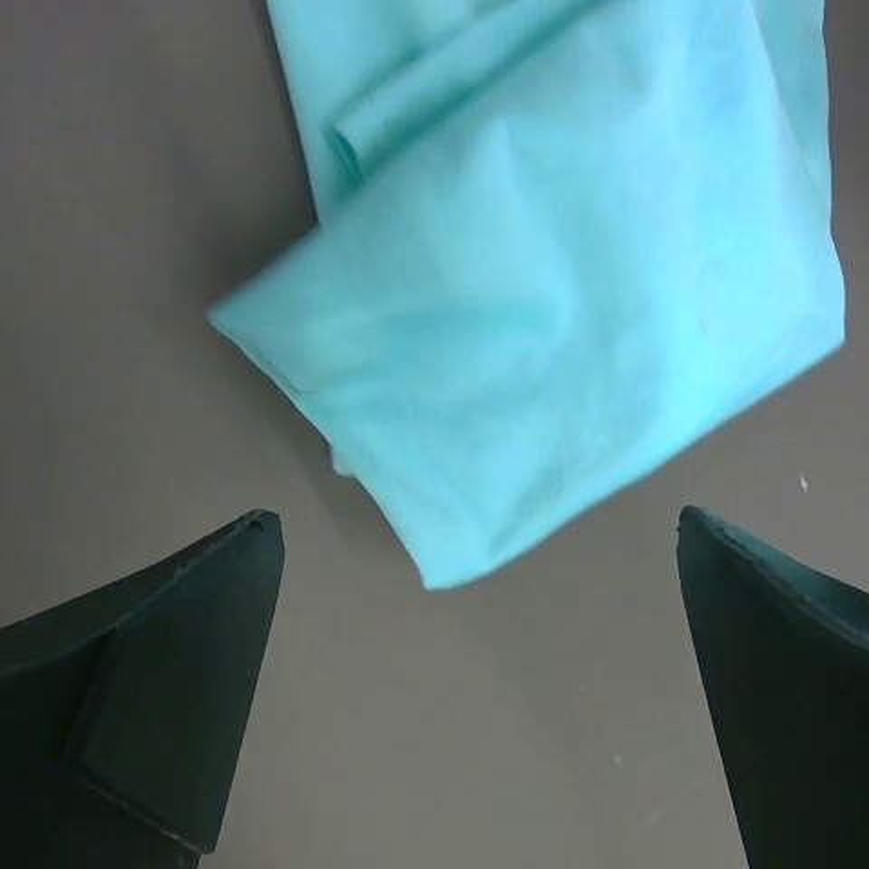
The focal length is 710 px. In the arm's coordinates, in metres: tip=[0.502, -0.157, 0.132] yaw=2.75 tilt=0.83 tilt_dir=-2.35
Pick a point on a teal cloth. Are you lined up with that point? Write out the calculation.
Teal cloth: at (569, 261)
Going straight down, the gripper lands at: (386, 470)
Gap right in the picture ≈ 0.058 m
Gap up in the picture ≈ 0.064 m
Picture right, in the arm's axes = (cos(yaw), sin(yaw)) = (cos(2.75), sin(2.75)) = (-0.924, 0.382)
Picture up, in the arm's axes = (-sin(yaw), cos(yaw)) = (-0.382, -0.924)
Move = gap right * picture right + gap up * picture up = 0.058 * (-0.924, 0.382) + 0.064 * (-0.382, -0.924) = (-0.078, -0.037) m
Goal = tip + move = (0.502, -0.157) + (-0.078, -0.037) = (0.424, -0.194) m
Length of the move = sqrt((-0.078)^2 + (-0.037)^2) = 0.086 m
Lined up (within 0.02 m)? 0.086 >= 0.02, so no
